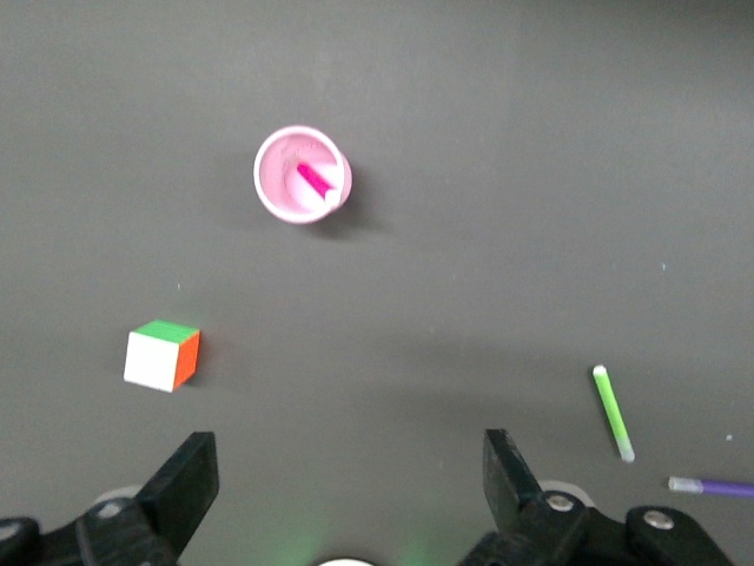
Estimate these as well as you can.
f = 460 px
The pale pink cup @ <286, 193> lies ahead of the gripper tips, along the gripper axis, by 36 centimetres.
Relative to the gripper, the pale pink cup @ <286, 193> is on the left.
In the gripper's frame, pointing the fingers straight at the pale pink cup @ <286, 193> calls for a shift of 9 centimetres left and 14 centimetres up.
